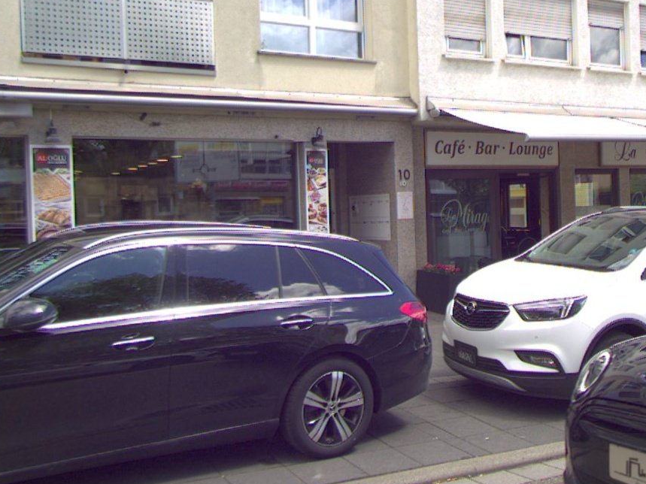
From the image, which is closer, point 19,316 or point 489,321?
point 19,316

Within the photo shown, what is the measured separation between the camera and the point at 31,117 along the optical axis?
30.7ft

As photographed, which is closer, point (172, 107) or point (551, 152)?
point (172, 107)

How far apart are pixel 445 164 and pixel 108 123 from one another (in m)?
5.71

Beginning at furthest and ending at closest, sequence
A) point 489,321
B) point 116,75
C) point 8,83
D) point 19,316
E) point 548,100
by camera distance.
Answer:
point 548,100 > point 116,75 > point 8,83 > point 489,321 > point 19,316

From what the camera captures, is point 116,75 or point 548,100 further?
point 548,100

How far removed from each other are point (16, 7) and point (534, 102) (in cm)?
826

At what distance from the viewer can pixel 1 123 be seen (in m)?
9.22

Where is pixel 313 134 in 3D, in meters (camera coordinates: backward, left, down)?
(-11.05, 0.13, -1.56)

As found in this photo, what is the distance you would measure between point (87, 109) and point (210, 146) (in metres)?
16.8

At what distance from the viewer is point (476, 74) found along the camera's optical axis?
39.9 ft

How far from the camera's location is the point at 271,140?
37.2ft

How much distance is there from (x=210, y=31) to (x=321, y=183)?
8.65ft

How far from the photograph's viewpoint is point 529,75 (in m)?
12.7

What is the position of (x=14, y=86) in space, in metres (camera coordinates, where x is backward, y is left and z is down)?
(-9.02, 3.64, -1.78)

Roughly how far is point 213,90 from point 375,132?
2771 mm

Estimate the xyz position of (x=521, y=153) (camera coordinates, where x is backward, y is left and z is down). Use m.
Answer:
(-13.23, -3.63, -1.55)

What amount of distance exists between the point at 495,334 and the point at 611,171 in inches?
386

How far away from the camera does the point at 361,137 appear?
12611 millimetres

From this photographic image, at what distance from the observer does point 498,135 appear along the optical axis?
12960 mm

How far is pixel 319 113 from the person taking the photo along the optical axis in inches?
441

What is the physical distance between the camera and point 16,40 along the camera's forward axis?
925 centimetres

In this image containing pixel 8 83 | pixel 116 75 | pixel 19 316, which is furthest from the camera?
pixel 116 75
